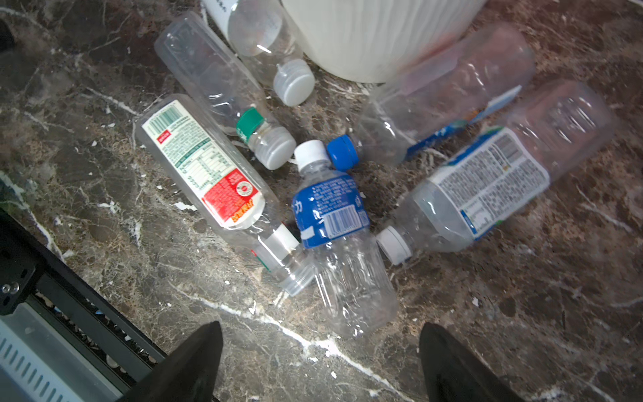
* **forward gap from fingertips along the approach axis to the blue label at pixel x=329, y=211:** 4.0 inches
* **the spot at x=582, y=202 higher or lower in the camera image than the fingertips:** higher
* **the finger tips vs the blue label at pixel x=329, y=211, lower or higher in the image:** lower
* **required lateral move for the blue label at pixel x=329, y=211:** right
